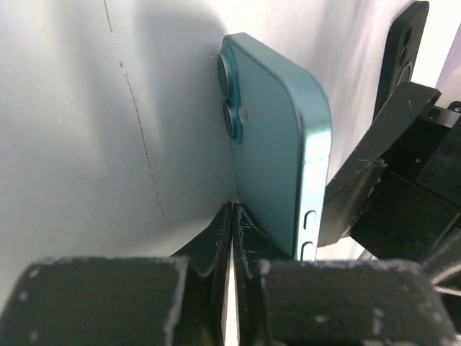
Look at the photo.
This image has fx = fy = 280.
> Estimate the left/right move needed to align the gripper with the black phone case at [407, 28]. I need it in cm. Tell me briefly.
Approximately 15.7cm to the right.
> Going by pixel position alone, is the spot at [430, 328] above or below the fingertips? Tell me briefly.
In the shot, the spot at [430, 328] is below the fingertips.
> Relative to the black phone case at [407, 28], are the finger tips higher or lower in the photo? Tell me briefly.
In the photo, the finger tips appear lower than the black phone case at [407, 28].
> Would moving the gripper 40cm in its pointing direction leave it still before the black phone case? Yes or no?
No
